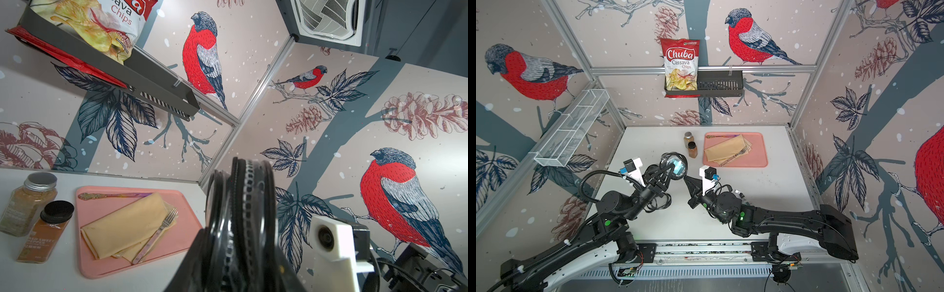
How far back from the lens is the point at (114, 151)? In centimeters, please. Reply in plain English.

Somewhere near 61.7 centimeters.

How far is it from the point at (319, 164) over to the point at (170, 142)? In centimeters, please. Reply in plain English.

Just about 66.7 centimeters.

Tell me how much more distant the point at (155, 170) is than the point at (88, 139). In centimeters, please. Reply in plain English.

About 23.9 centimeters further away.

So how far away from us is the point at (89, 249) in this picture? In centimeters, please. Reply in plain English.

Roughly 37.5 centimeters from the viewpoint.

In this picture, how far from the camera is the point at (319, 164)? In centimeters, please. Reply in plain English.

Roughly 70.0 centimeters from the viewpoint.

Need depth of the point at (123, 147) from the camera. In centimeters, please. Reply in plain English.

63.4 centimeters from the camera.

